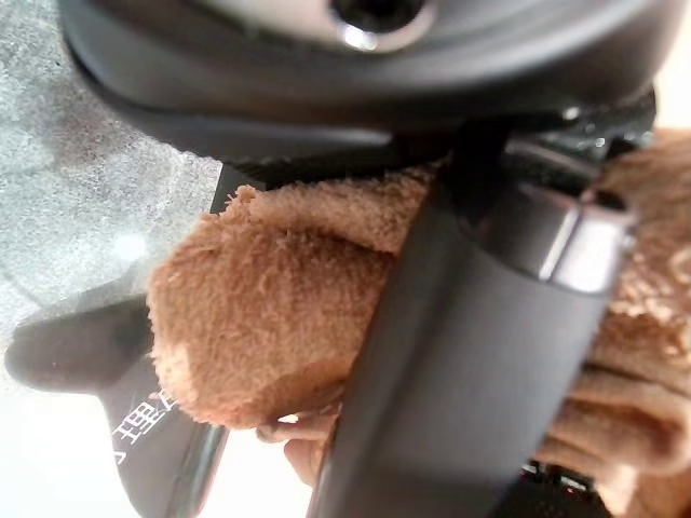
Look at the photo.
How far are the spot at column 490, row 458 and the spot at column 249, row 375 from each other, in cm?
5.8 centimetres
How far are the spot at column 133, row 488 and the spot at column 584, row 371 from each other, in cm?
33.3 centimetres
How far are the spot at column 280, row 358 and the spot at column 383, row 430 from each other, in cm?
3.0 centimetres
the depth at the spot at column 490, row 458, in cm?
6.8 centimetres
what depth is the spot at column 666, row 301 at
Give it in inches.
2.5 inches
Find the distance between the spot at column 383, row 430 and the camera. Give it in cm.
7.0 centimetres
